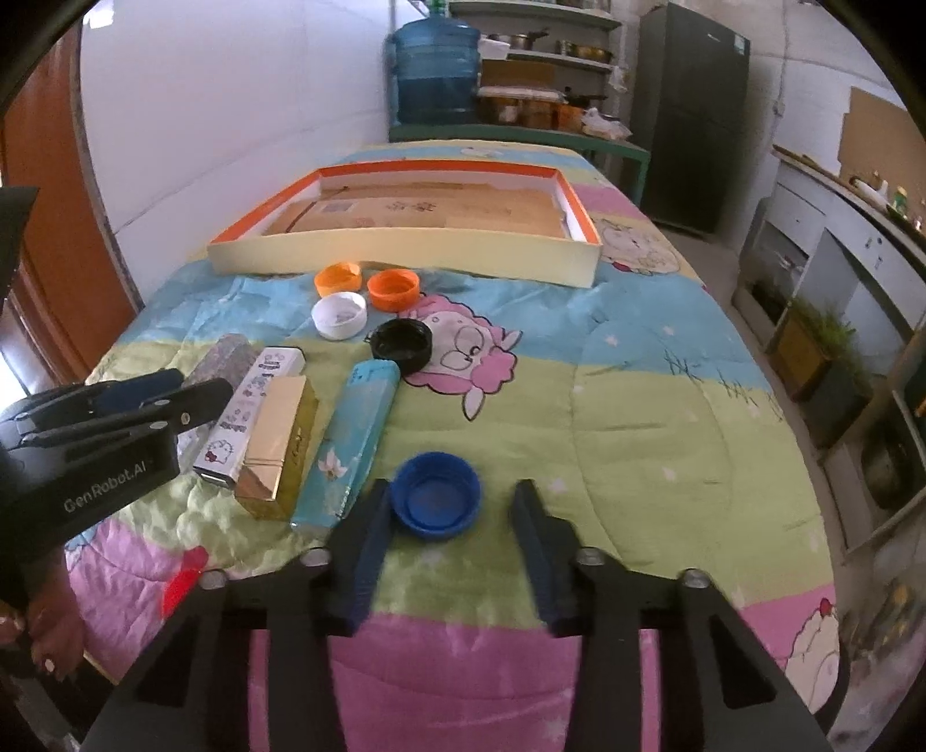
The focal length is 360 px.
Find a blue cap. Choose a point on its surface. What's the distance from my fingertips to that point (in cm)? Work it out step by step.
Where the fingertips would meet: at (459, 494), depth: about 12.9 cm
Blue cap: at (434, 498), depth: about 12.3 cm
Forward = object depth - fingertip depth = 12.3 - 12.9 = -0.6 cm
Right of the fingertips: about -0.9 cm
Down from the fingertips: about 0.0 cm
Distance = sqrt(forward^2 + right^2 + down^2) = sqrt((-0.6)^2 + (-0.9)^2 + 0.0^2) = 1.1 cm
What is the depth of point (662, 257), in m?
0.27
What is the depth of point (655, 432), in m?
0.14
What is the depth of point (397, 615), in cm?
9.8
